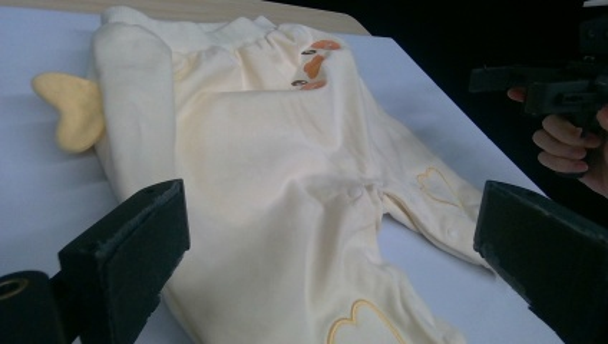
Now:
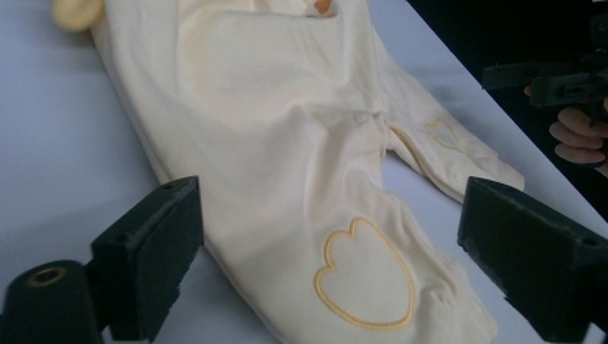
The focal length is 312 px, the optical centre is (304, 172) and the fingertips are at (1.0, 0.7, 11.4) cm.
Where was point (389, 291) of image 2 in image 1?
out of view
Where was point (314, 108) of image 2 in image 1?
[310, 180]
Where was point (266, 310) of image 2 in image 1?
out of view
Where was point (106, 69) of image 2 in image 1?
[108, 178]
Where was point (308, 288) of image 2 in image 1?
out of view
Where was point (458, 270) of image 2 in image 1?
[457, 343]
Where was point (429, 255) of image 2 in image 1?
[428, 334]
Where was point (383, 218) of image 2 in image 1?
[383, 297]
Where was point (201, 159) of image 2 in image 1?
[196, 264]
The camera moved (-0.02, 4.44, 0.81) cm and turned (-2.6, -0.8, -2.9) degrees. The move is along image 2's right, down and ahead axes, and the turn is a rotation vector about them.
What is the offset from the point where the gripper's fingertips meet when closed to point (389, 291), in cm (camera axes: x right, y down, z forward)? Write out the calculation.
In image 1: out of view, so can't triangulate
Depth ≈ 16.2 cm
Right of the camera = (x - centre x) · depth / focal length = (389 - 304) · 16.2 / 312 = 4.4 cm
Down from the camera = (y - centre y) · depth / focal length = (291 - 172) · 16.2 / 312 = 6.2 cm
From the fingertips = (right, down, depth) - fingertips = (4.4, 6.2, 16.2) - (1.0, 0.7, 11.4) = (3.4, 5.5, 4.8) cm
Would closing now pinch that exact spot? no
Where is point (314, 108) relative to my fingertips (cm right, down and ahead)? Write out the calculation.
In image 1: (310, 180)
Lens distortion: small
Without the rotation = (310, 180) rotated by (2.6, 0.8, 2.9) degrees = (314, 166)
Shift in y = 166 - 108 = 58 px
Pixels from centre = 166 - 172 = -6 px
Depth = (focal length · move down - pixels from centre · move ahead) / shift = (312 · 4.44 - (-6) · 0.81) / 58 = (1385.28 - (-4.86)) / 58 = 1390.14 / 58 = 24.0 cm
Right of the camera = (x - centre x) · depth / focal length = (314 - 304) · 24.0 / 312 = 0.8 cm
Down from the camera = (y - centre y) · depth / focal length = (108 - 172) · 24.0 / 312 = -4.9 cm
From the fingertips = (right, down, depth) - fingertips = (0.8, -4.9, 24.0) - (1.0, 0.7, 11.4) = (-0.2, -5.6, 12.6) cm
Would closing now pinch that exact spot? no
